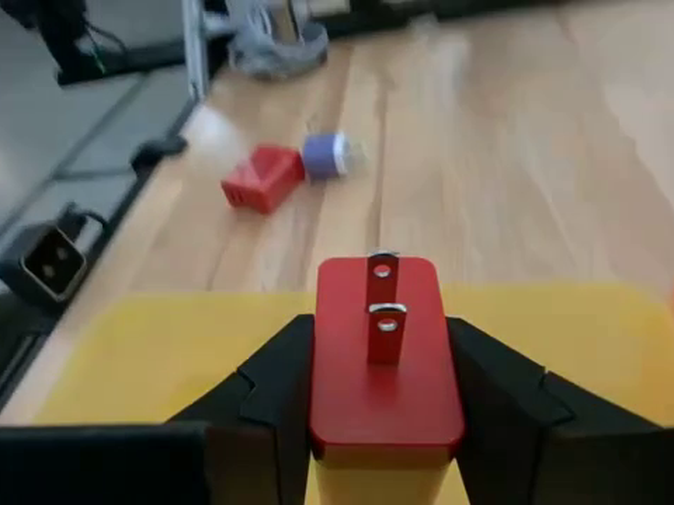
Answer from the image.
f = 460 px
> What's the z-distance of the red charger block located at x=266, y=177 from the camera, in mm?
354 millimeters
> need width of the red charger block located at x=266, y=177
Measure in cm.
4.5 centimeters
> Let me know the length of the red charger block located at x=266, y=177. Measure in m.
0.067 meters
